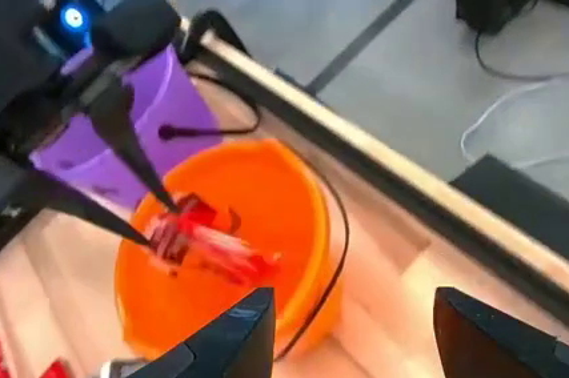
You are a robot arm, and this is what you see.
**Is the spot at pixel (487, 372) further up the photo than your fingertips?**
No.

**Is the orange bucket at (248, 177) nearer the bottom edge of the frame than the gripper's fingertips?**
No.

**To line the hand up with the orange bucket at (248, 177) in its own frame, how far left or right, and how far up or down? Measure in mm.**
The gripper should go 73 mm left and 23 mm down.

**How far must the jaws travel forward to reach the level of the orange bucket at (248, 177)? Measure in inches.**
9.8 in forward.

